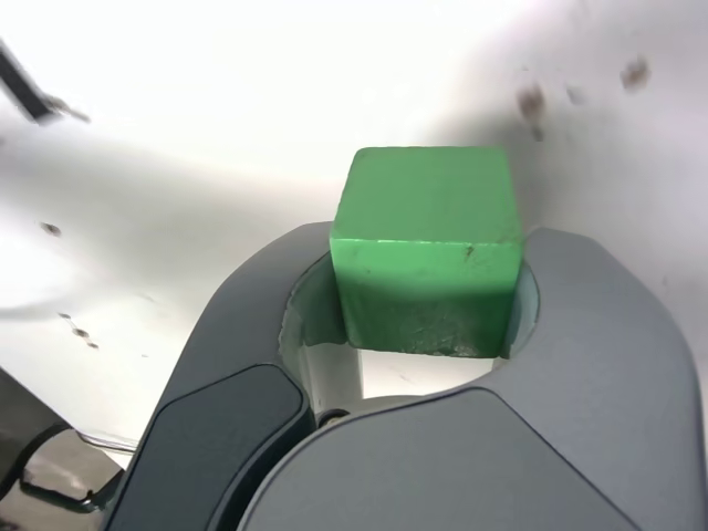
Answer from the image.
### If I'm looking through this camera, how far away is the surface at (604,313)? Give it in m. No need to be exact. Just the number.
0.07

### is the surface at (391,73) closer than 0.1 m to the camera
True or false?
False

